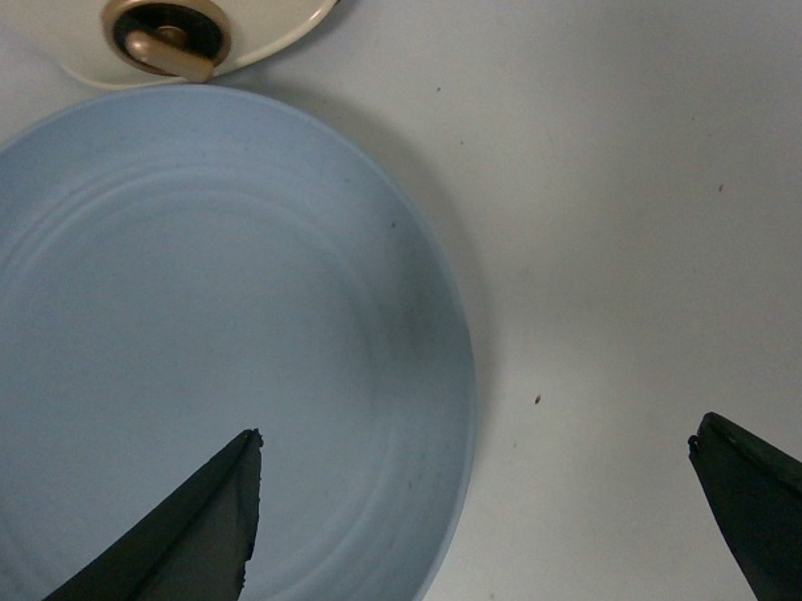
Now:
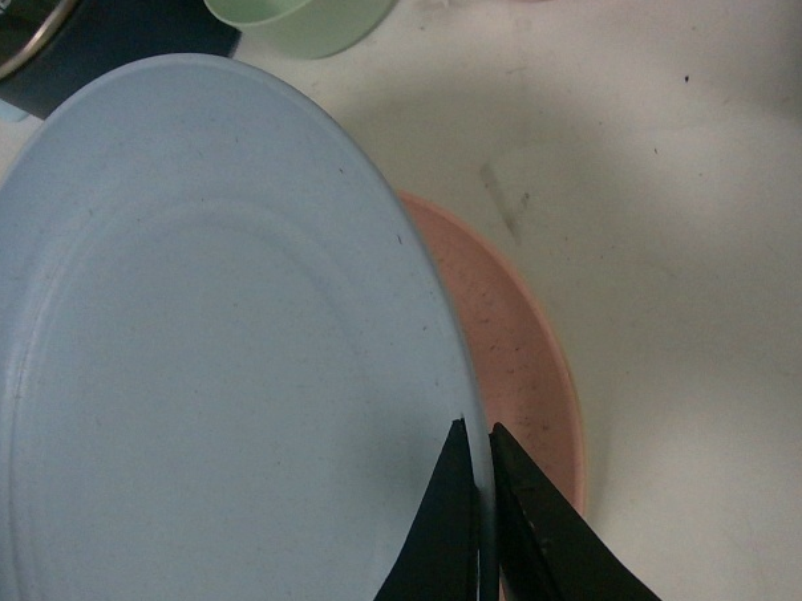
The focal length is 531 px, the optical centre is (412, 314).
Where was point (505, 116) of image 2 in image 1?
out of view
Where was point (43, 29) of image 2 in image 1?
out of view
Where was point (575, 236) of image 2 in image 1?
out of view
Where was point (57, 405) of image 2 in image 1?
out of view
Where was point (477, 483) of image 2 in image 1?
on the gripper
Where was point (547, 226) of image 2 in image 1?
out of view
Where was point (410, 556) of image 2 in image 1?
on the gripper
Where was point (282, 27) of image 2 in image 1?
out of view
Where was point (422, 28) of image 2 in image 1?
out of view
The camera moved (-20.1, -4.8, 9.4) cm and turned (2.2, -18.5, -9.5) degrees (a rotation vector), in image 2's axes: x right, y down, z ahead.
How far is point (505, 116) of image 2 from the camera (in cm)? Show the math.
Same point in image 1: out of view, so can't triangulate
Depth ≈ 23.4 cm
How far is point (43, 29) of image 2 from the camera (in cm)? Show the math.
Same point in image 1: out of view, so can't triangulate
Depth ≈ 24.8 cm
